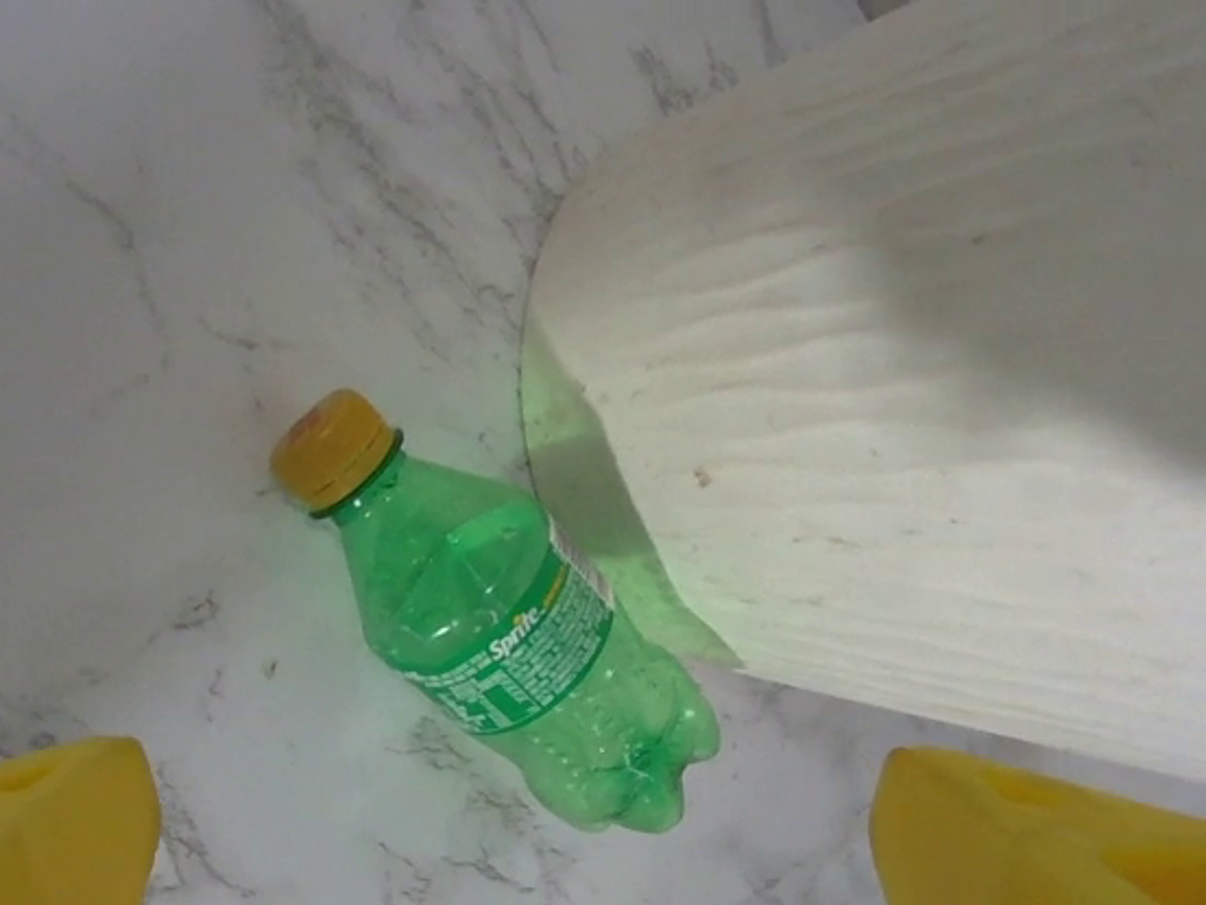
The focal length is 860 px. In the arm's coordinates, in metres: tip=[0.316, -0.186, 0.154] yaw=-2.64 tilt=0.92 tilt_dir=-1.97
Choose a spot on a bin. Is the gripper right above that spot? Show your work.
Bin: at (901, 371)
Where the gripper would land: (72, 646)
Offset right in the image ≈ 0.131 m
Offset up in the image ≈ 0.065 m
Image right, in the arm's axes = (cos(yaw), sin(yaw)) = (cos(-2.64), sin(-2.64)) = (-0.877, -0.481)
Image up, in the arm's axes = (-sin(yaw), cos(yaw)) = (0.481, -0.877)
Move = offset right * image right + offset up * image up = 0.131 * (-0.877, -0.481) + 0.065 * (0.481, -0.877) = (-0.084, -0.120) m
Target = tip + move = (0.316, -0.186) + (-0.084, -0.120) = (0.232, -0.306) m
Length of the move = sqrt((-0.084)^2 + (-0.120)^2) = 0.146 m
Lined up (within 0.02 m)? 0.146 >= 0.02, so no
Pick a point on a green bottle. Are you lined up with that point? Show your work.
Green bottle: at (504, 644)
Where the gripper would land: (72, 646)
Offset right in the image ≈ 0.085 m
Offset up in the image ≈ -0.001 m
Image right, in the arm's axes = (cos(yaw), sin(yaw)) = (cos(-2.64), sin(-2.64)) = (-0.877, -0.481)
Image up, in the arm's axes = (-sin(yaw), cos(yaw)) = (0.481, -0.877)
Move = offset right * image right + offset up * image up = 0.085 * (-0.877, -0.481) + (-0.001) * (0.481, -0.877) = (-0.075, -0.040) m
Target = tip + move = (0.316, -0.186) + (-0.075, -0.040) = (0.241, -0.226) m
Length of the move = sqrt((-0.075)^2 + (-0.040)^2) = 0.085 m
Lined up (within 0.02 m)? 0.085 >= 0.02, so no
